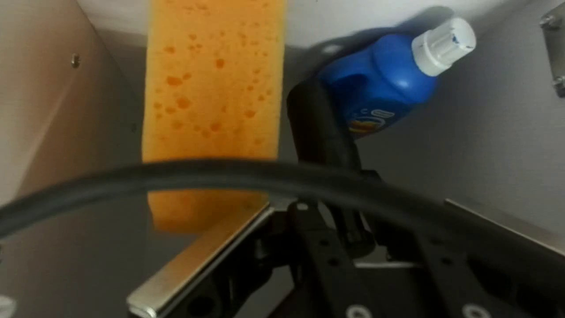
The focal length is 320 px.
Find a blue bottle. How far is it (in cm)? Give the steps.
Position in the image: (379, 81)
Edges: (385, 35), (421, 103)
Size in pixels = √((421 - 385)² + (103 - 35)²) = 77 px
Actual size ≈ 4.5 cm
Distance from the camera = focal length × actual size / size in pixels = 320 × 4.5 / 77 = 18.7 cm
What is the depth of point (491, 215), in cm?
11.5
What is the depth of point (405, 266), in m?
0.095
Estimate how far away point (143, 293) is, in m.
0.083
